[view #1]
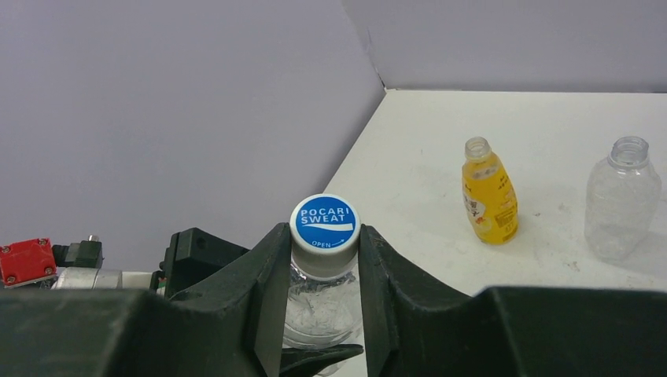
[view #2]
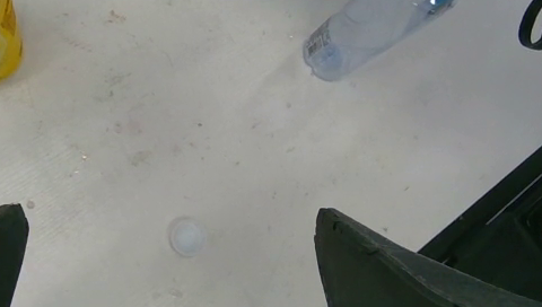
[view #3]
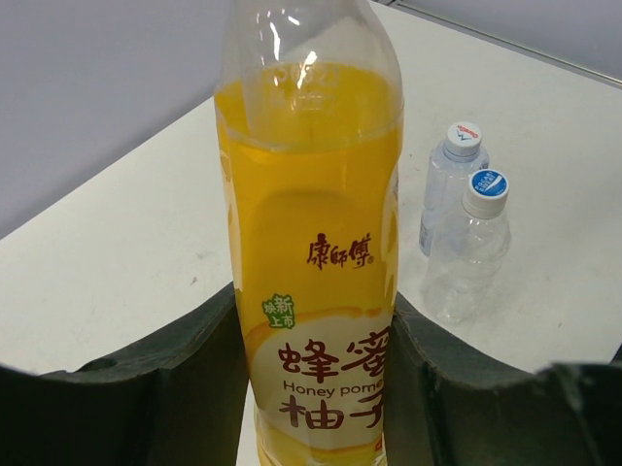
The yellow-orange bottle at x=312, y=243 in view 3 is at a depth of 8.6 centimeters.
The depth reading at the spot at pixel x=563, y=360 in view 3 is 42.2 centimeters.
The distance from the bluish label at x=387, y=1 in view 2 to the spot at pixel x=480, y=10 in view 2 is 27.3 centimeters.
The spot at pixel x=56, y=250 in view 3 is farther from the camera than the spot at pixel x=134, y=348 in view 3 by 51.0 centimeters.
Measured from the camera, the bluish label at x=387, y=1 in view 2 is 40.1 centimeters away.
